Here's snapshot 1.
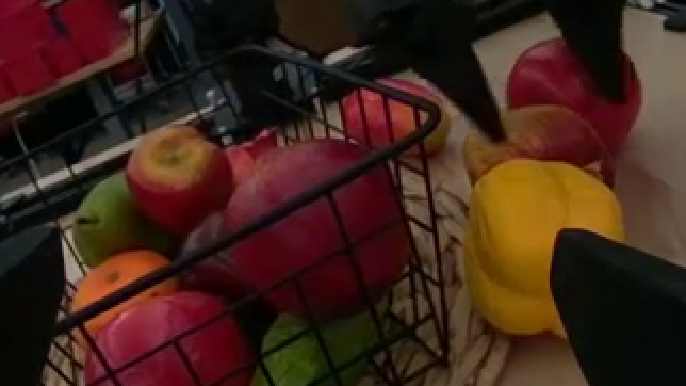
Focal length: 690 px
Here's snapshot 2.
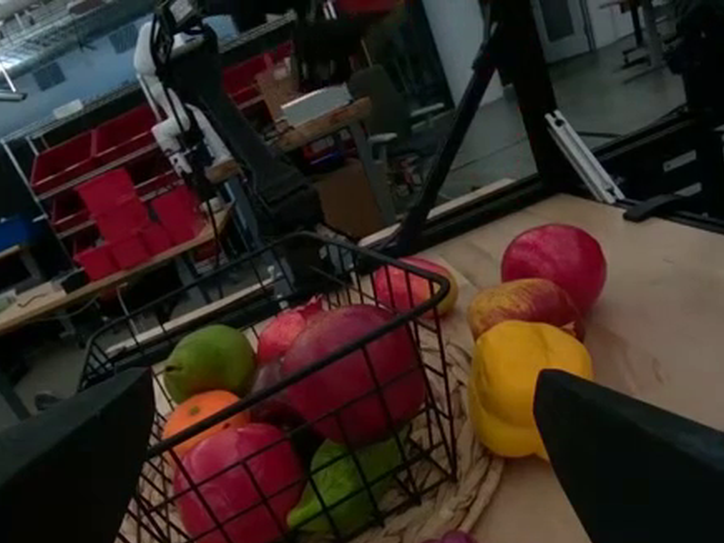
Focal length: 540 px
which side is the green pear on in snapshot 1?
left
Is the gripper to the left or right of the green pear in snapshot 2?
right
